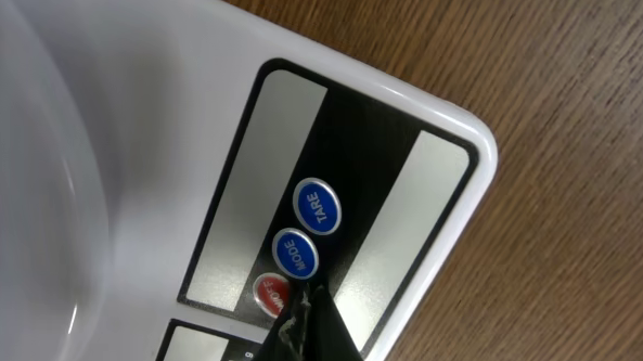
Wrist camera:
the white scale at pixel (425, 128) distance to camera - 3.2 in
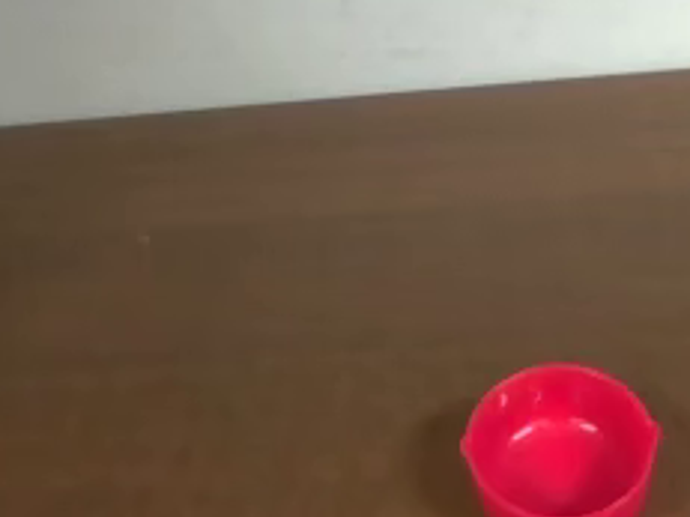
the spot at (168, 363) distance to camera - 16.1 in
